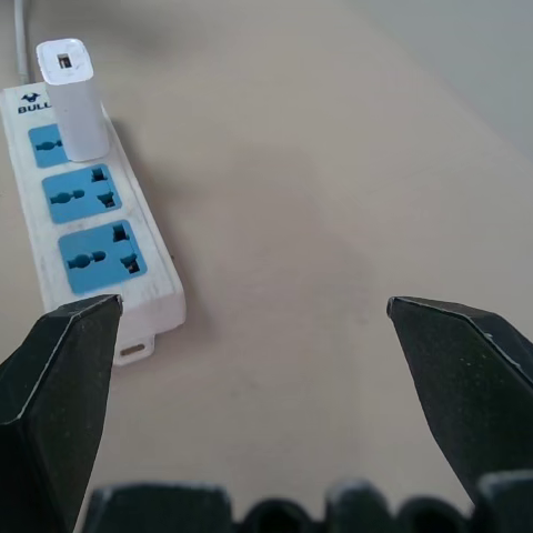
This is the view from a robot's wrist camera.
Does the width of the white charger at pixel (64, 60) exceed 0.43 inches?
Yes
